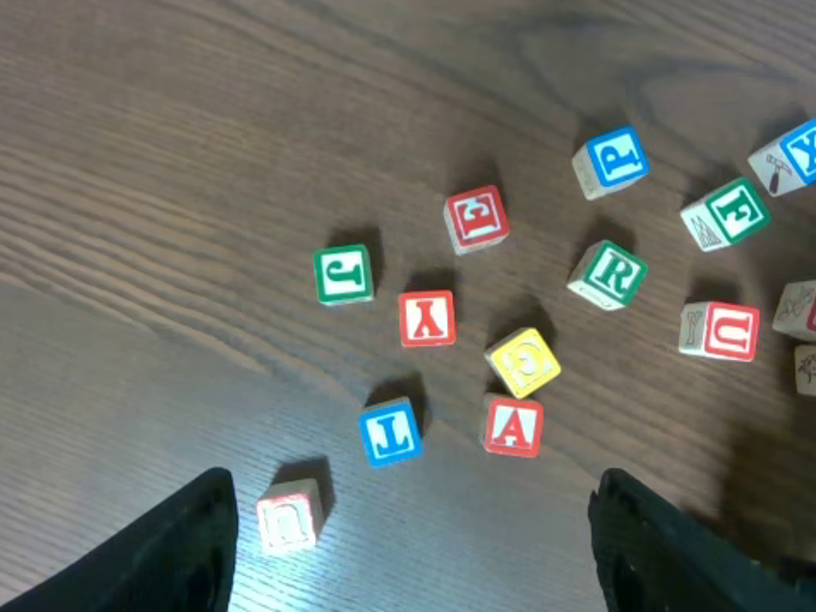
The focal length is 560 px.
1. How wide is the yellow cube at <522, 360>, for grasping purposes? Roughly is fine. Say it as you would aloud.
Three centimetres.
